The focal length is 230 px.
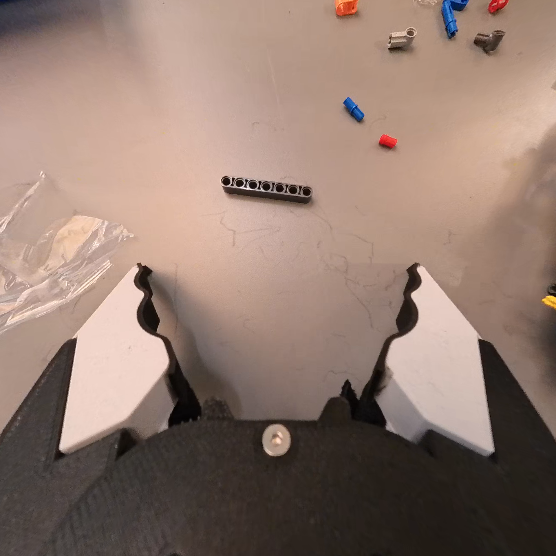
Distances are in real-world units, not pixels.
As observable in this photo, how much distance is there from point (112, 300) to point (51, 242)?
0.297ft

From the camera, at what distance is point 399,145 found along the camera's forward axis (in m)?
0.150

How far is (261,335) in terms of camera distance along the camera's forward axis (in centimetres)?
13.5

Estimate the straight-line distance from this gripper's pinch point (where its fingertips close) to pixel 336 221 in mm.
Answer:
42

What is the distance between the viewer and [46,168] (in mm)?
147

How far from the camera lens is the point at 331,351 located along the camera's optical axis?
0.133 meters

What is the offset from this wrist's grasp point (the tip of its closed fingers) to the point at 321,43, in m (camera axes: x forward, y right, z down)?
(0.008, 0.029, -0.145)

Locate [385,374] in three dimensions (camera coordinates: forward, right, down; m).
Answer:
(0.067, 0.031, 0.028)

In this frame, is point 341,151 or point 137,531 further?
point 341,151

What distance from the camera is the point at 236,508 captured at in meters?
0.041

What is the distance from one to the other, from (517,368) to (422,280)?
0.296 ft

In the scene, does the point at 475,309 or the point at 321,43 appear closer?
the point at 475,309

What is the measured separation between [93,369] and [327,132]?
17.0cm

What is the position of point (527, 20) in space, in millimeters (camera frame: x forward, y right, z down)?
(161, 172, -177)

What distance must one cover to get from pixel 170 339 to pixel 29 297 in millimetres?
87

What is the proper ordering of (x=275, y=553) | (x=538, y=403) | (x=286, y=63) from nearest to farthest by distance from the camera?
(x=275, y=553)
(x=538, y=403)
(x=286, y=63)

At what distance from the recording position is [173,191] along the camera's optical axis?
0.146 metres

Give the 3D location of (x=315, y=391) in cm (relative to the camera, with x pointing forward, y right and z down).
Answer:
(13.1, 2.1, 6.4)

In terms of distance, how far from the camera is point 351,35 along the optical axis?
0.160m

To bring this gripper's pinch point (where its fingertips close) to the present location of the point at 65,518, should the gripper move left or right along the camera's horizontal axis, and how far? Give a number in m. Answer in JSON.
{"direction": "left", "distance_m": 0.036}

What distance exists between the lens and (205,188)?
146 millimetres

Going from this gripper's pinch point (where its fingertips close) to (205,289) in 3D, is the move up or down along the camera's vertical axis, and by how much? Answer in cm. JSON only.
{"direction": "down", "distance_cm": 2.2}

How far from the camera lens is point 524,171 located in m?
0.147

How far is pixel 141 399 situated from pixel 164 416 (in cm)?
1.3

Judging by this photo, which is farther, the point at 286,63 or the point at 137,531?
the point at 286,63

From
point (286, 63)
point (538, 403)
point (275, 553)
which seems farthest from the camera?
point (286, 63)

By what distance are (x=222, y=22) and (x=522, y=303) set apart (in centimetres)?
26.6
